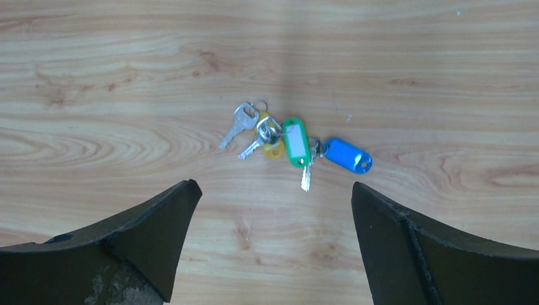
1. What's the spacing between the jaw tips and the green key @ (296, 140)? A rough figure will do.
About 12 centimetres
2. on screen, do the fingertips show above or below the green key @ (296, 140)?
Below
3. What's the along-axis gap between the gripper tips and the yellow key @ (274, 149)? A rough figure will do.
About 9 centimetres
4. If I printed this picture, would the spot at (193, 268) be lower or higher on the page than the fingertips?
Lower
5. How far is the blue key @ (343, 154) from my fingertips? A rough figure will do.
About 13 centimetres
